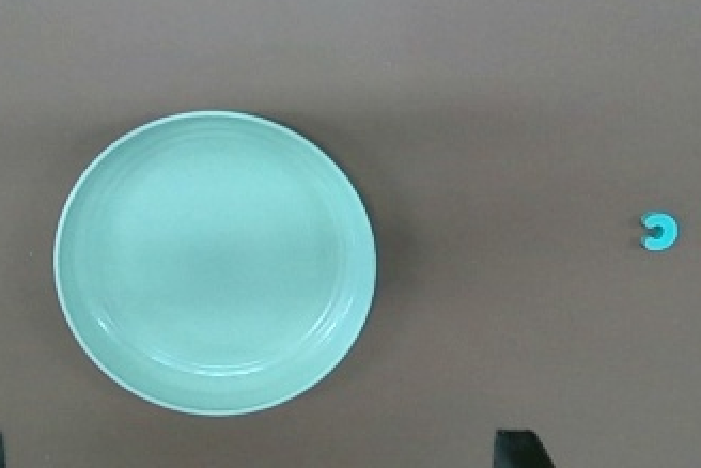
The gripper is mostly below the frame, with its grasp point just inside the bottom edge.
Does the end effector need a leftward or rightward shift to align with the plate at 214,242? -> Left.
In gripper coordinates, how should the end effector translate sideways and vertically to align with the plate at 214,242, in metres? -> You'd move 0.05 metres left and 0.04 metres down.
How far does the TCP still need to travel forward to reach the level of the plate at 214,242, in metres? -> It's 0.36 metres.
